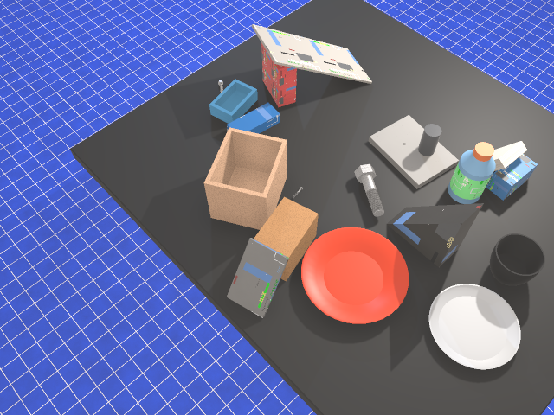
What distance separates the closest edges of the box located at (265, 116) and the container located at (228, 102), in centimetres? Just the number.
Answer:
0.9
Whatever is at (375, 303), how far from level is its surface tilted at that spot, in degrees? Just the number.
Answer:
24
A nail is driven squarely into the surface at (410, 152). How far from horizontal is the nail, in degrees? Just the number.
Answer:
90
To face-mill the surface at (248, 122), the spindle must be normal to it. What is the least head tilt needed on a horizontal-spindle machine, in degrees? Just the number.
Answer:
90
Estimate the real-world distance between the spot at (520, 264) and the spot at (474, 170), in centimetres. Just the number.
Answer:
16.9
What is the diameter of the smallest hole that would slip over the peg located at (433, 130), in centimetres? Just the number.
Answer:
3.0
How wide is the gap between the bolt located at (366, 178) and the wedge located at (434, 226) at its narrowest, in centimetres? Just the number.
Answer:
1.7
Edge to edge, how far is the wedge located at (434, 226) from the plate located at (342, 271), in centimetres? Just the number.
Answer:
3.2
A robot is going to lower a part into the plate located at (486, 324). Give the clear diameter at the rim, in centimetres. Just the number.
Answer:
13.1
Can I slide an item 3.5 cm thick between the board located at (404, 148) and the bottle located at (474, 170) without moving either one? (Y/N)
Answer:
N.
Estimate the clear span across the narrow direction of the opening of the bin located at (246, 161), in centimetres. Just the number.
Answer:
8.8
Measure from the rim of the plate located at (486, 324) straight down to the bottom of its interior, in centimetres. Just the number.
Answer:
0.9
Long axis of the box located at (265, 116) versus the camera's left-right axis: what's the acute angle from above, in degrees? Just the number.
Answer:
36
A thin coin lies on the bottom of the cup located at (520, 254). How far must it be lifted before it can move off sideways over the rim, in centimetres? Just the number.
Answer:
4.9
